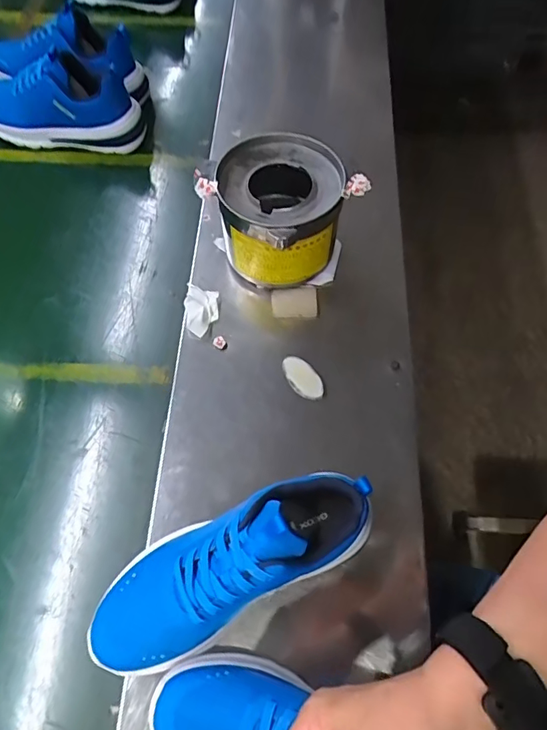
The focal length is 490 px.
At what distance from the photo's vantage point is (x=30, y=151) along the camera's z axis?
748 mm

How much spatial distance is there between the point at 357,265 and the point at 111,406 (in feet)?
1.152

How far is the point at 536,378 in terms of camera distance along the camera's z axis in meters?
1.340

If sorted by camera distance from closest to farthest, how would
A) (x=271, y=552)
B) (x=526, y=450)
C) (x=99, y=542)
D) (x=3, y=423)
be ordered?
1. (x=271, y=552)
2. (x=99, y=542)
3. (x=3, y=423)
4. (x=526, y=450)

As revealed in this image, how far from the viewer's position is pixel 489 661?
0.867 ft

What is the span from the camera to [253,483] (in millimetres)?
505

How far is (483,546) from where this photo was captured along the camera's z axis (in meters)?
1.072

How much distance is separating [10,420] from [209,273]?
0.288 metres

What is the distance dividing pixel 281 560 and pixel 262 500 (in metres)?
0.048

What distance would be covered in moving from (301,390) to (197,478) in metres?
0.147

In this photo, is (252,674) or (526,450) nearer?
(252,674)

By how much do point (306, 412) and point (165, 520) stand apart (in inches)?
7.29

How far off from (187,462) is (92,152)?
51.8 cm

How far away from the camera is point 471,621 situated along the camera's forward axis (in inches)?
11.07

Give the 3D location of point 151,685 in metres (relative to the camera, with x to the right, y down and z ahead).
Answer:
(-0.103, 0.272, 0.414)

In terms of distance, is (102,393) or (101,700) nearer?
(101,700)

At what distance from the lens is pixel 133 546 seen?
0.491 m

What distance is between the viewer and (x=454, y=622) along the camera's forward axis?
0.940 ft

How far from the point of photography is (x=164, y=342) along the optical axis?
597 millimetres

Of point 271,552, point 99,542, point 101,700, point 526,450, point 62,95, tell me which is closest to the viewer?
point 271,552

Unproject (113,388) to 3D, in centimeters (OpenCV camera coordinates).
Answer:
(-19.0, 2.8, 57.9)

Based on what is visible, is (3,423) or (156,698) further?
(3,423)

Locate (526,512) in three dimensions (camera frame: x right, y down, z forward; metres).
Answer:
(0.604, 0.353, 1.163)
